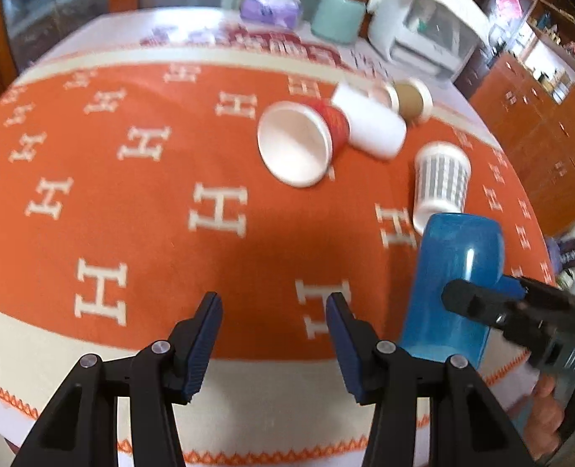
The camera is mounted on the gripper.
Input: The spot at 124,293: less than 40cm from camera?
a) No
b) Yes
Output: b)
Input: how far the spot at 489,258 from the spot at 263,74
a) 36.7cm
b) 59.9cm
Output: a)
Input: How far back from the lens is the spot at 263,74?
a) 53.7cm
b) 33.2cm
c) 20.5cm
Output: b)
